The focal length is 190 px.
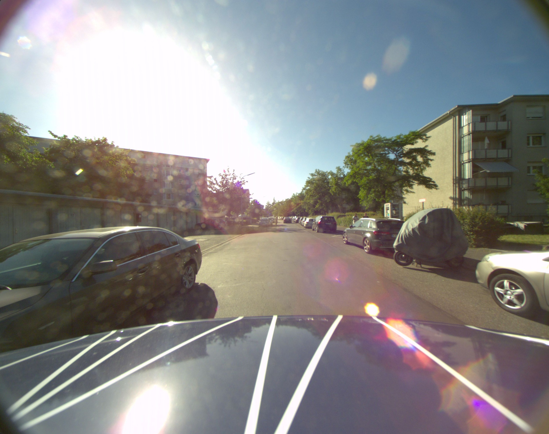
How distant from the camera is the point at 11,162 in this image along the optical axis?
13747mm

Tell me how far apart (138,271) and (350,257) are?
6954 mm

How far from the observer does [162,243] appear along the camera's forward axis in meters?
3.63

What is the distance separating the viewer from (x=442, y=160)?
21.6 m

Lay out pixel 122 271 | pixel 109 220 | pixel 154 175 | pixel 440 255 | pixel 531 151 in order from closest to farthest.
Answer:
pixel 122 271 → pixel 440 255 → pixel 109 220 → pixel 531 151 → pixel 154 175

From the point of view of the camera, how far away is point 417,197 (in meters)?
25.9

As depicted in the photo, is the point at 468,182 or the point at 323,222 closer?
the point at 323,222

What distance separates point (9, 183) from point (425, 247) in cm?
2479

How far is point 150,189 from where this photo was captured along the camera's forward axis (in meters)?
38.6

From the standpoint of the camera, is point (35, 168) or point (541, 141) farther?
point (541, 141)

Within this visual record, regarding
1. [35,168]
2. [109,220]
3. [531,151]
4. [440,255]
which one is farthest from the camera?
[531,151]

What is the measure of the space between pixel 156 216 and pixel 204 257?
13.0m

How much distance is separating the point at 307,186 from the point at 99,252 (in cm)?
7365

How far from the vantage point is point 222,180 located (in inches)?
1569

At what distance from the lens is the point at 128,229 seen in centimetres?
1499

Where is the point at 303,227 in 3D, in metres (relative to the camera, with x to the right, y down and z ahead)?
(3.95, 1.21, 27.62)

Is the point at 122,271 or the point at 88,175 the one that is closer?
the point at 122,271

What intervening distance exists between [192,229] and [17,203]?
17.1 metres

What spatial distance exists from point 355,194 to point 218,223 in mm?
38704

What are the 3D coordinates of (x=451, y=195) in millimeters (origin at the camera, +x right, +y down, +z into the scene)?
(18839, -2550, 20595)

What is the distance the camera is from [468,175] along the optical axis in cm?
1883

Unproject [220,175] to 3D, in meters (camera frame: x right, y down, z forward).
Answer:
(-10.33, -8.14, 36.39)

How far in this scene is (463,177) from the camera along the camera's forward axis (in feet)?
63.7
